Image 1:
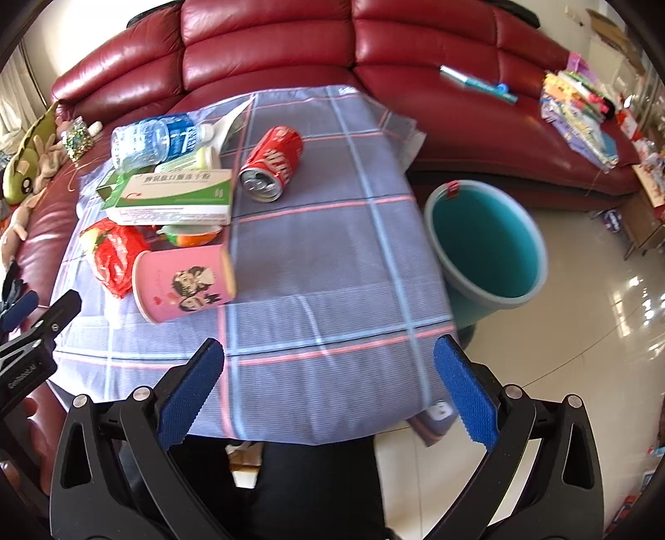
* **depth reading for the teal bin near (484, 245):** 47 centimetres
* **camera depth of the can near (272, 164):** 26 centimetres
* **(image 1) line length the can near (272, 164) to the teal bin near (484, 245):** 45 centimetres
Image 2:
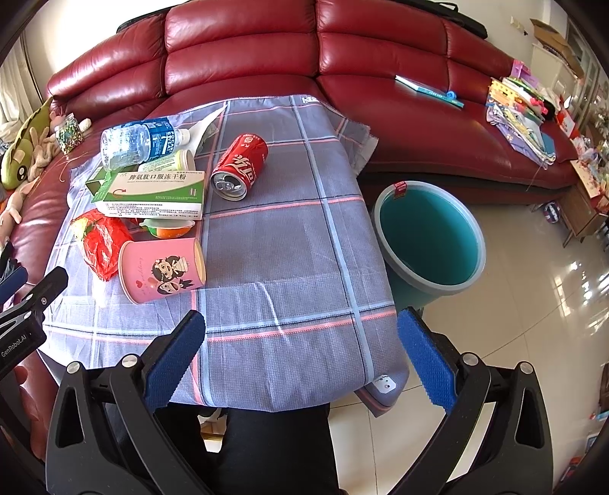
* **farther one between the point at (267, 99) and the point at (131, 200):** the point at (267, 99)
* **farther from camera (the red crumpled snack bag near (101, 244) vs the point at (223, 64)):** the point at (223, 64)
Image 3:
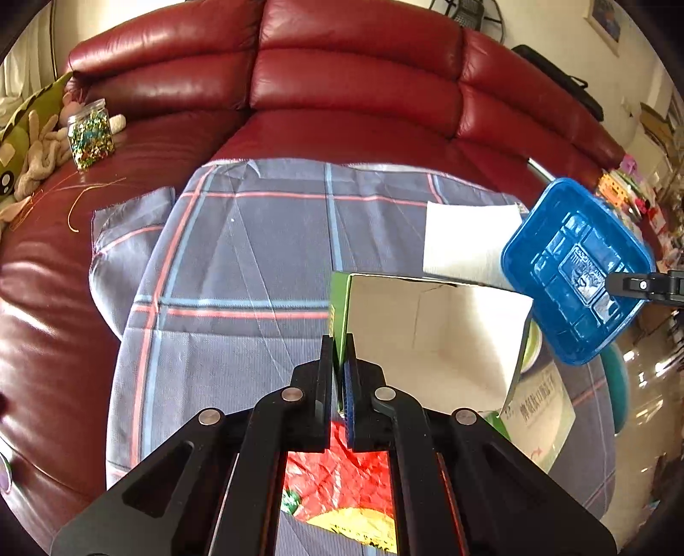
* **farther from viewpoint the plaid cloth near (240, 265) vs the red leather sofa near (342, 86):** the red leather sofa
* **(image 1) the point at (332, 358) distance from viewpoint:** 21 centimetres
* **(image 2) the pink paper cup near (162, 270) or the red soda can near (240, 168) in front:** the pink paper cup
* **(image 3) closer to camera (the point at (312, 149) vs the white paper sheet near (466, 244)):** the white paper sheet near (466, 244)
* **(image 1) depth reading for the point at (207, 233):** 26 centimetres
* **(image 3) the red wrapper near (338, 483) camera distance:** 13 centimetres
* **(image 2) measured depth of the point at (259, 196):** 32 centimetres
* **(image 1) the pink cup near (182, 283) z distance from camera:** 19 centimetres
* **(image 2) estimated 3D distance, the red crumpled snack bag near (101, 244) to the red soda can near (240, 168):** 21 centimetres
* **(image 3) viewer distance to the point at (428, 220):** 32 centimetres
